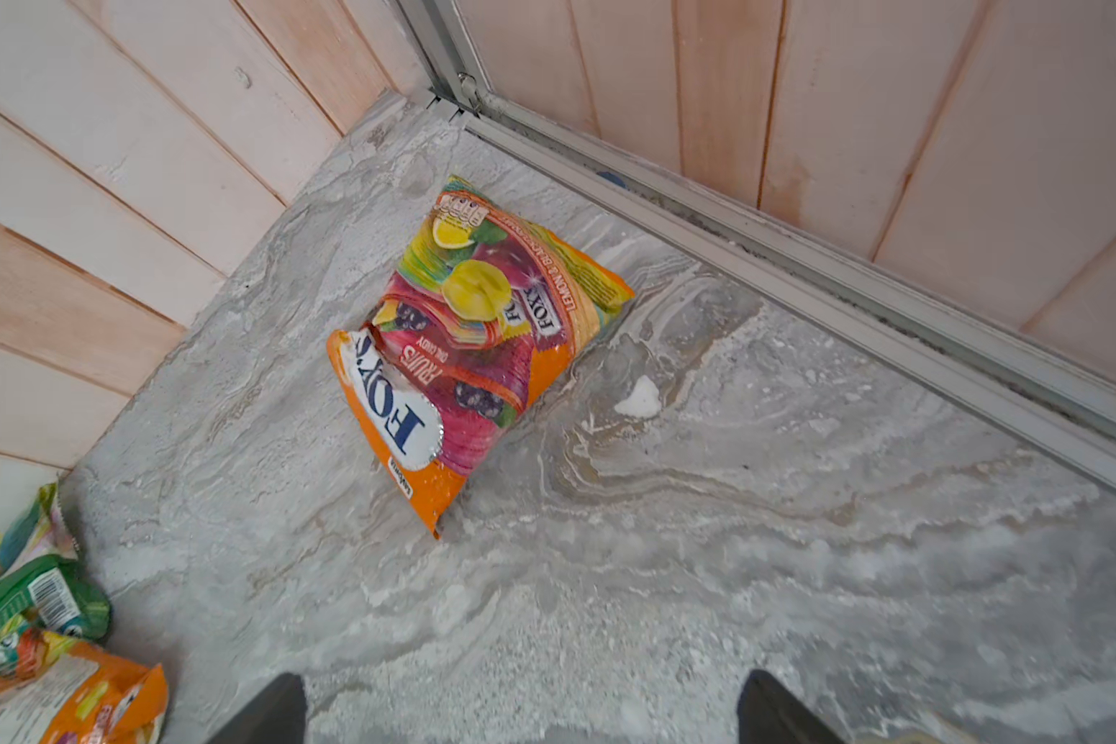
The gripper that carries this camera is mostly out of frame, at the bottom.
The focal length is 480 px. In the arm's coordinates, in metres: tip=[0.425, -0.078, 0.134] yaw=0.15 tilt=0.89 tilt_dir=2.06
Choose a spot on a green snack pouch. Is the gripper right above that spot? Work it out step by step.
Green snack pouch: pixel (24, 580)
Going straight down, the gripper lands at: (639, 660)
Offset right in the image ≈ -0.392 m
Offset up in the image ≈ 0.033 m
Image right, in the arm's axes = (cos(yaw), sin(yaw)) = (cos(0.15), sin(0.15)) = (0.989, 0.149)
Image up, in the arm's axes = (-sin(yaw), cos(yaw)) = (-0.149, 0.989)
Move = offset right * image right + offset up * image up = -0.392 * (0.989, 0.149) + 0.033 * (-0.149, 0.989) = (-0.393, -0.026) m
Goal = tip + move = (0.425, -0.078) + (-0.393, -0.026) = (0.032, -0.104) m
Length of the move = sqrt((-0.393)^2 + (-0.026)^2) = 0.394 m
Lined up (within 0.02 m)? 0.394 >= 0.02, so no
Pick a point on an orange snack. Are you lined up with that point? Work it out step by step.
Orange snack: pixel (43, 735)
Going straight down, the gripper lands at: (639, 660)
Offset right in the image ≈ -0.301 m
Offset up in the image ≈ -0.042 m
Image right, in the arm's axes = (cos(yaw), sin(yaw)) = (cos(0.15), sin(0.15)) = (0.989, 0.149)
Image up, in the arm's axes = (-sin(yaw), cos(yaw)) = (-0.149, 0.989)
Move = offset right * image right + offset up * image up = -0.301 * (0.989, 0.149) + (-0.042) * (-0.149, 0.989) = (-0.291, -0.086) m
Goal = tip + move = (0.425, -0.078) + (-0.291, -0.086) = (0.134, -0.164) m
Length of the move = sqrt((-0.291)^2 + (-0.086)^2) = 0.303 m
Lined up (within 0.02 m)? 0.303 >= 0.02, so no
